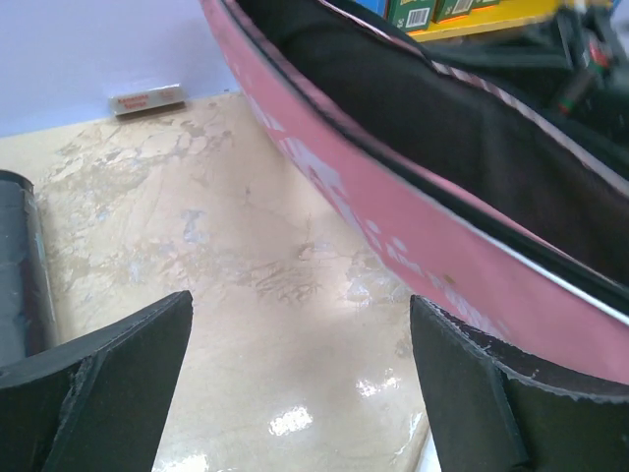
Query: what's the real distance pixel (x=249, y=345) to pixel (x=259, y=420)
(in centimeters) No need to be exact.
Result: 7
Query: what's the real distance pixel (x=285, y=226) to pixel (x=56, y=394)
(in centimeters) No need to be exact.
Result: 43
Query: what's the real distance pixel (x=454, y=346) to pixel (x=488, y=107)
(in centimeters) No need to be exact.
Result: 18
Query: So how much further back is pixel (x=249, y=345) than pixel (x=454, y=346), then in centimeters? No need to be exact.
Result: 30
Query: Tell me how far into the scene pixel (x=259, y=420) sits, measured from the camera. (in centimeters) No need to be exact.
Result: 36
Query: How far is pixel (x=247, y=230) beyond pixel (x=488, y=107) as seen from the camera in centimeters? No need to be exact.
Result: 26
